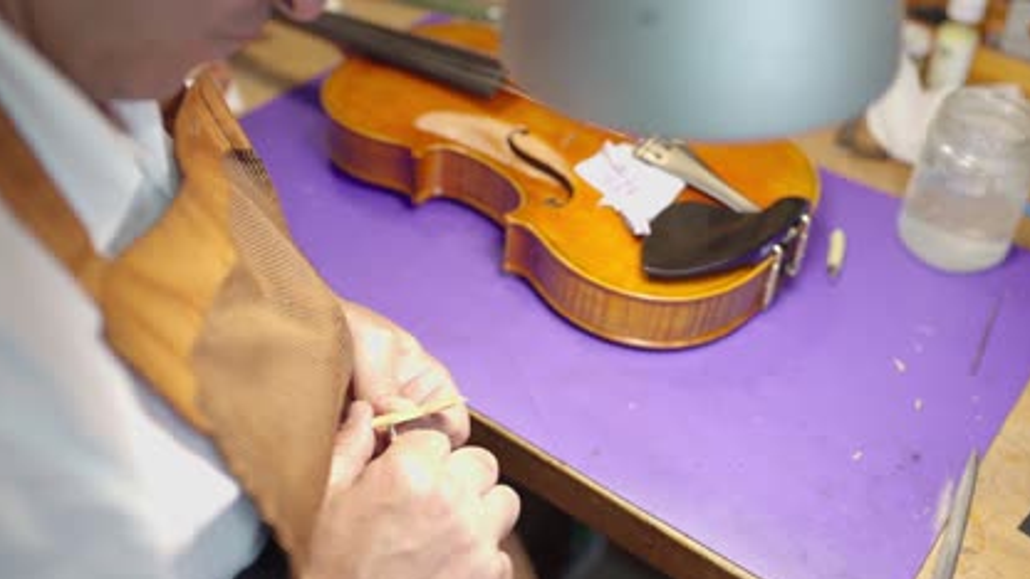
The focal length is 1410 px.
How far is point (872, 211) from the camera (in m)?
0.988
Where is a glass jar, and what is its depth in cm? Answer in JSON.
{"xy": [974, 179], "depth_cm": 92.9}
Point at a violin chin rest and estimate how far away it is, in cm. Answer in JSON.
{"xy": [716, 238], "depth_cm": 87.9}
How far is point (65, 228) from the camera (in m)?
0.599
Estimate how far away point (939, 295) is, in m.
0.925
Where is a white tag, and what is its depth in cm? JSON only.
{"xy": [630, 184], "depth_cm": 92.0}
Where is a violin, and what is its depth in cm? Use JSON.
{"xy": [536, 184], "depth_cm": 93.0}
